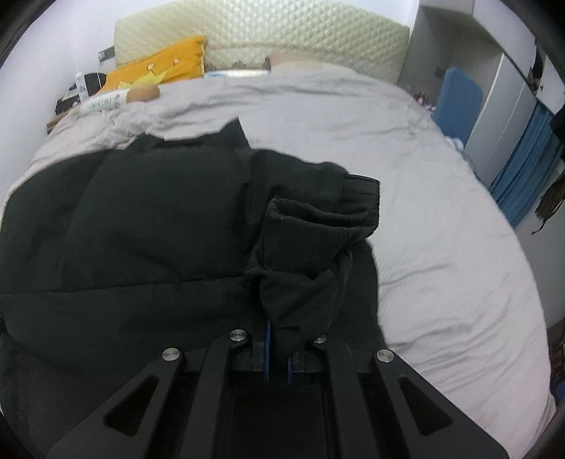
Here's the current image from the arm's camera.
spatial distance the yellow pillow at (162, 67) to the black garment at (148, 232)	1.125 m
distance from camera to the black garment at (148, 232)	0.126 m
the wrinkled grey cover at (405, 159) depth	0.450 m
